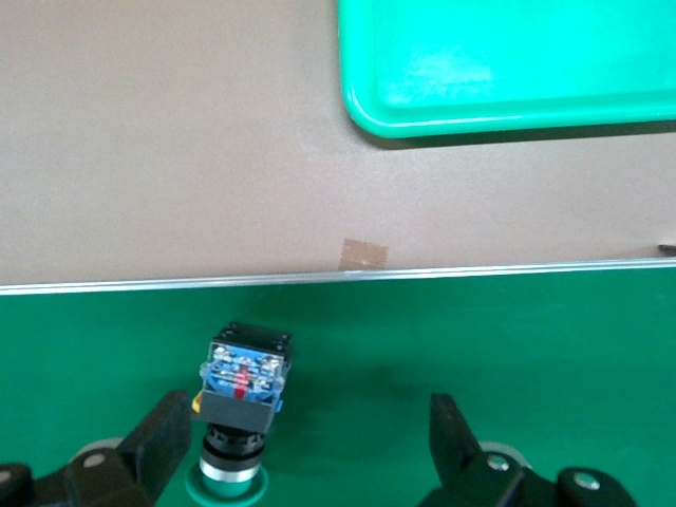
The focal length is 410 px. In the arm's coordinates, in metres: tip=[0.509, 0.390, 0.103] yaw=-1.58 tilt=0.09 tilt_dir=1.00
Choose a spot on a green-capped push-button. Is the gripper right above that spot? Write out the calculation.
Green-capped push-button: pixel (241, 408)
Where the gripper would land: (324, 369)
Offset right in the image ≈ -0.029 m
Offset up in the image ≈ -0.001 m
Image right, in the arm's axes = (cos(yaw), sin(yaw)) = (cos(-1.58), sin(-1.58)) = (-0.009, -1.000)
Image up, in the arm's axes = (-sin(yaw), cos(yaw)) = (1.000, -0.009)
Move = offset right · image right + offset up · image up = -0.029 · (-0.009, -1.000) + (-0.001) · (1.000, -0.009) = (-0.001, 0.029) m
Goal = tip + move = (0.509, 0.390) + (-0.001, 0.029) = (0.508, 0.419) m
Distance to move = √((-0.001)² + 0.029²) = 0.029 m
Lined up (within 0.02 m)? 0.029 ≥ 0.02, so no
